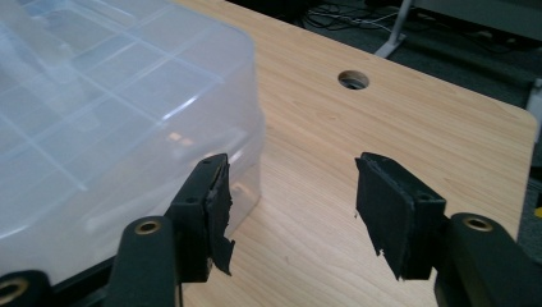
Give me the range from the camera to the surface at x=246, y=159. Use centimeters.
around 22.3 cm
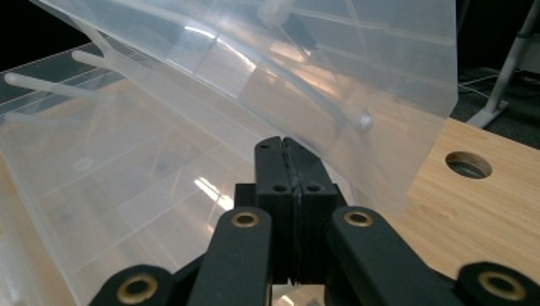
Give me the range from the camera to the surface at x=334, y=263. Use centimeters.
around 7.6 cm
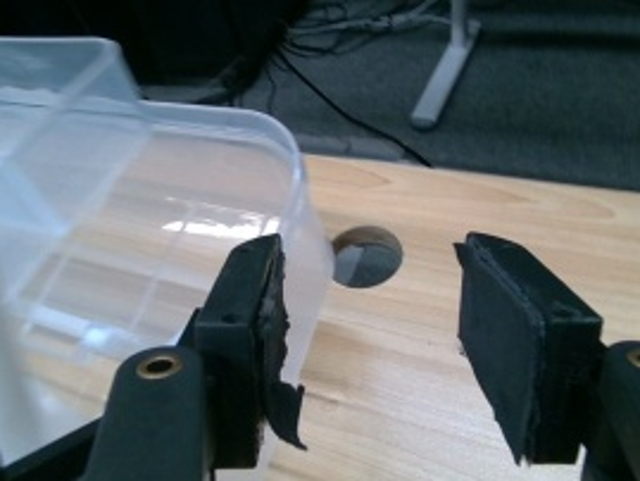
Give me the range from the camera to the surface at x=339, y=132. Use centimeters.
around 146.8 cm
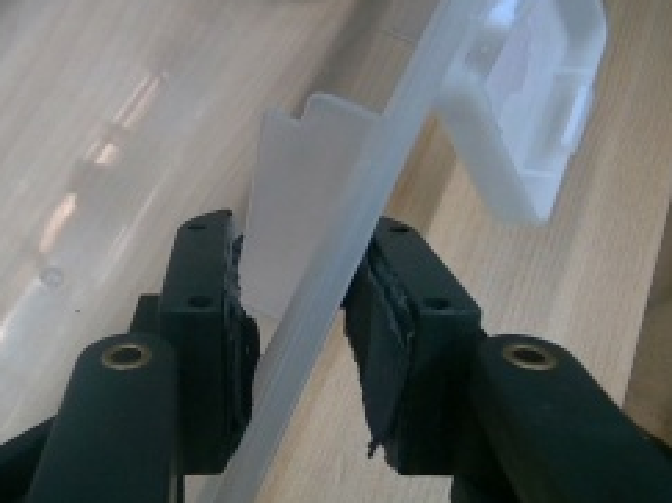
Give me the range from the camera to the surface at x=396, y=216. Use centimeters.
around 20.4 cm
